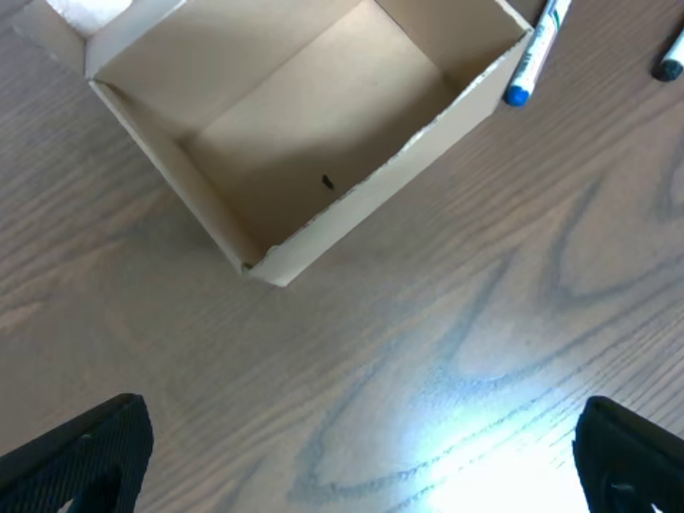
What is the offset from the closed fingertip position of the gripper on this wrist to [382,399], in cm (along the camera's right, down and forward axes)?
(2.5, 6.1, 21.2)

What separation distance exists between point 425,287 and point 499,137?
0.389 ft

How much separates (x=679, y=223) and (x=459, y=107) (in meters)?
0.191

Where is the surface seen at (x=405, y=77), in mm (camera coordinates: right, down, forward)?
(46, -130, 335)

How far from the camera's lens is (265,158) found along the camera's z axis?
0.337 m

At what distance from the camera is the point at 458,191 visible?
321 mm

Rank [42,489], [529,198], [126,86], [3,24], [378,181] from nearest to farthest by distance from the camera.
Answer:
[42,489], [378,181], [126,86], [529,198], [3,24]

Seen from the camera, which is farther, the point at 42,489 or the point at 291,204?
the point at 291,204

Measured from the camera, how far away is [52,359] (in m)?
0.332

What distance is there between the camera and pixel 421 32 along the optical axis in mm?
316

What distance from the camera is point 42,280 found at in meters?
0.341

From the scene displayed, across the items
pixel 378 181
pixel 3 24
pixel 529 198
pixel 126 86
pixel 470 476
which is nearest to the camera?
pixel 378 181

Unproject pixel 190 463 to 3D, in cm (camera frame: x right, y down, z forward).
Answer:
(-10.2, 14.0, 31.3)

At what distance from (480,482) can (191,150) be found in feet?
0.993

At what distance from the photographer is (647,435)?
2.84 inches

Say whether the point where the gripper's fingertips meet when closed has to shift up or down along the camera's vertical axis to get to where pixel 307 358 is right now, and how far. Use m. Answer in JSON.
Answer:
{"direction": "down", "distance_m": 0.035}

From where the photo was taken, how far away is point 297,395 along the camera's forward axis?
31.3 cm

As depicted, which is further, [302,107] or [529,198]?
[302,107]

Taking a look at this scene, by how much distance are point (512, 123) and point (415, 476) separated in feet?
0.821

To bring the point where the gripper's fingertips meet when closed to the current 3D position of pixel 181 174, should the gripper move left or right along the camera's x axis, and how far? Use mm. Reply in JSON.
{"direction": "left", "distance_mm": 93}

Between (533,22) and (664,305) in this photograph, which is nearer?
(664,305)

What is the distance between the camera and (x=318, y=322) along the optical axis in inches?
12.51

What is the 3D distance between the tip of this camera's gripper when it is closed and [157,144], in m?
0.215

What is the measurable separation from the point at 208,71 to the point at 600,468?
0.301 metres

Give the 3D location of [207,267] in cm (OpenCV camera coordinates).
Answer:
(-9.5, 0.8, 33.1)

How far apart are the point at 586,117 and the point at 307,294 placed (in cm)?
23.3

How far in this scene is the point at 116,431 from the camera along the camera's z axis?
3.37 inches
